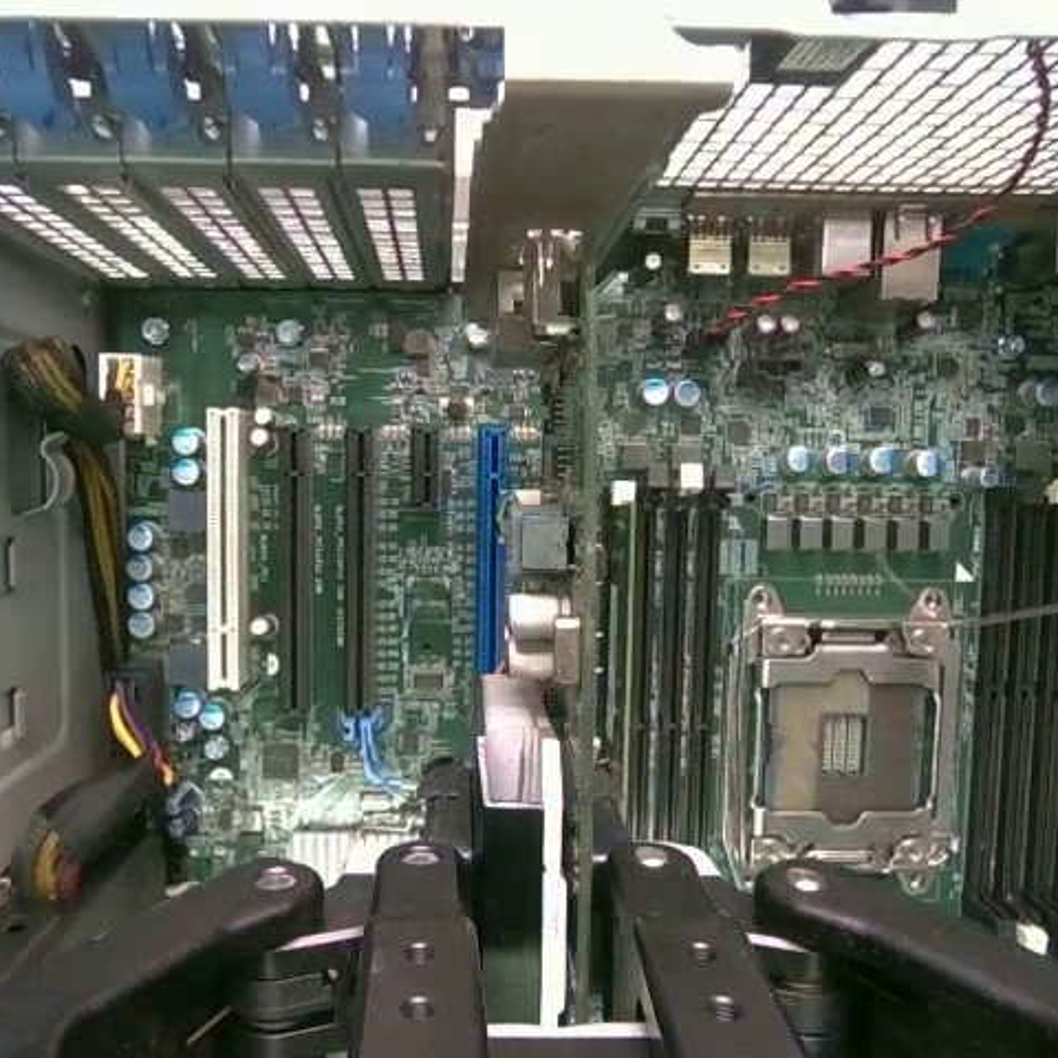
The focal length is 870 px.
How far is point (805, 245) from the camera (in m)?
0.256
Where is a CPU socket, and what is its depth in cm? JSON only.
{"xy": [849, 699], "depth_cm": 27.8}
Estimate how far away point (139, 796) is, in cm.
22.6
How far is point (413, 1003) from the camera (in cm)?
7.6
